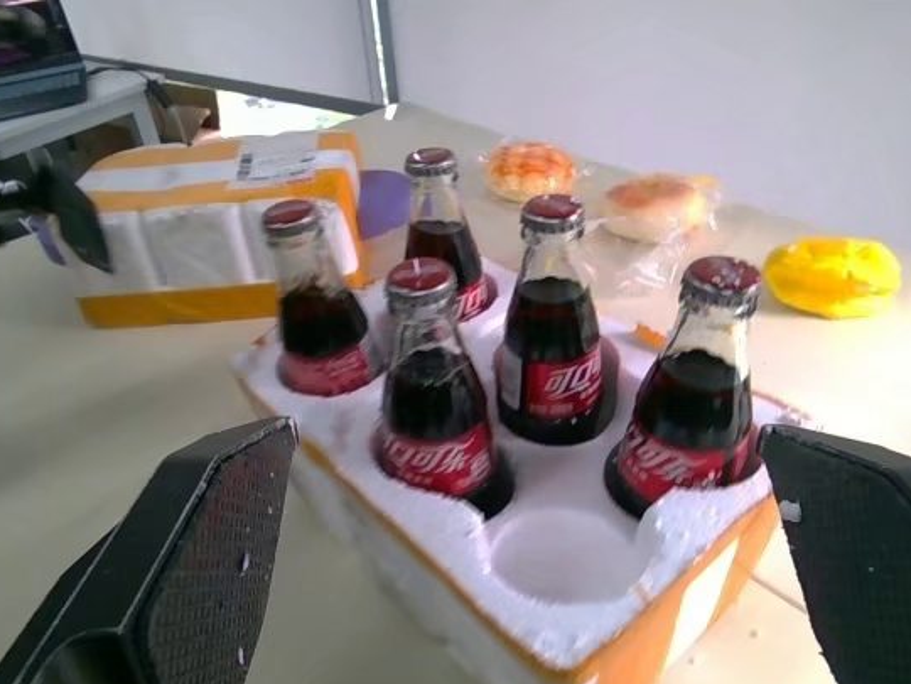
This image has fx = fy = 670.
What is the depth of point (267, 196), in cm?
53.3
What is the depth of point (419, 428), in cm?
28.0
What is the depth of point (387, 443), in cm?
29.5
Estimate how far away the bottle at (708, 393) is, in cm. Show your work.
Actual size ≈ 9.0 cm
Edges: (670, 486), (759, 273)
Apparent size = √((759 − 670)² + (486 − 273)²) = 231 px
Depth = focal length × actual size / apparent size = 670 × 9.0 / 231 = 26.1 cm
